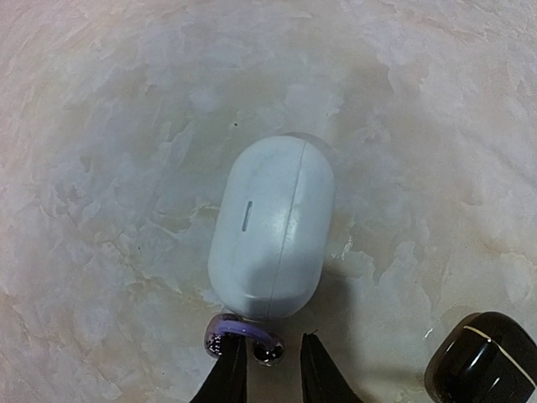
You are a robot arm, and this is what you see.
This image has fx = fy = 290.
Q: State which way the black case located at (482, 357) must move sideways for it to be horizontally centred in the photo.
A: Left.
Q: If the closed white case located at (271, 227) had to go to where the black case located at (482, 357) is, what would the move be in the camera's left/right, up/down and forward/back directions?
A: Right by 3.1 in, then down by 1.9 in, then back by 0.6 in.
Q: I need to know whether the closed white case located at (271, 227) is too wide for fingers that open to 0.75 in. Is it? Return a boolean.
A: True
